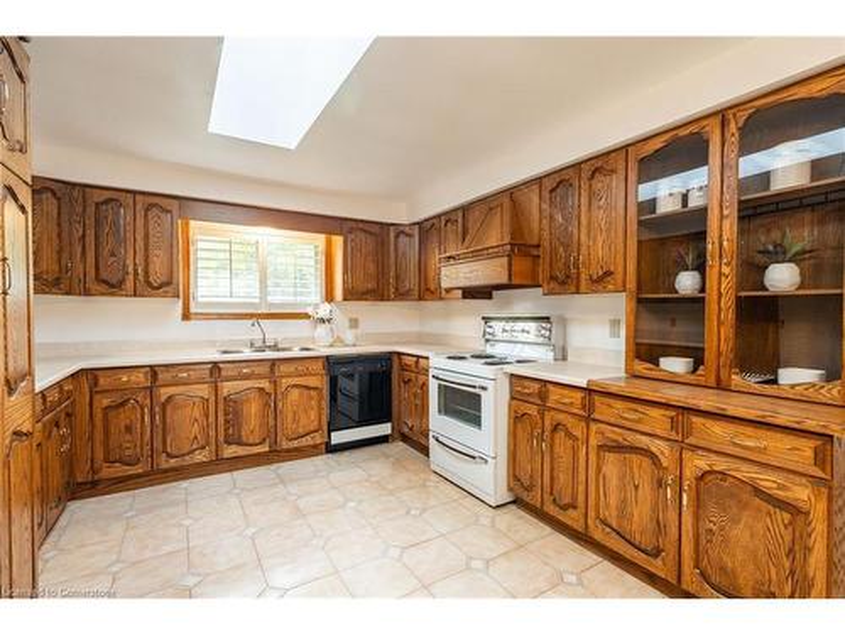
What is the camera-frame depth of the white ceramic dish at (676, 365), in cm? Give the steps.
Edges: (658, 363), (694, 366)
Real size across the line of sight ≈ 18.0 cm
Size in pixels = √((694 - 658)² + (366 - 363)²) = 36 px
Focal length ≈ 420 px
Distance = focal length × real size / size in pixels = 420 × 18.0 / 36 = 210.0 cm
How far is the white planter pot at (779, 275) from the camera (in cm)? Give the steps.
Edges: (763, 276), (801, 276)
Real size across the line of sight ≈ 15.8 cm
Size in pixels = 801 - 763 = 38 px
Distance = focal length × real size / size in pixels = 420 × 15.8 / 38 = 174.6 cm
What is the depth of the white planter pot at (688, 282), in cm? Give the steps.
Edges: (674, 282), (702, 282)
Real size across the line of sight ≈ 13.9 cm
Size in pixels = 702 - 674 = 28 px
Distance = focal length × real size / size in pixels = 420 × 13.9 / 28 = 208.5 cm
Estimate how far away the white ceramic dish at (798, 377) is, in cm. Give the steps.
Edges: (776, 376), (826, 376)
Real size across the line of sight ≈ 19.6 cm
Size in pixels = 826 - 776 = 50 px
Distance = focal length × real size / size in pixels = 420 × 19.6 / 50 = 164.6 cm
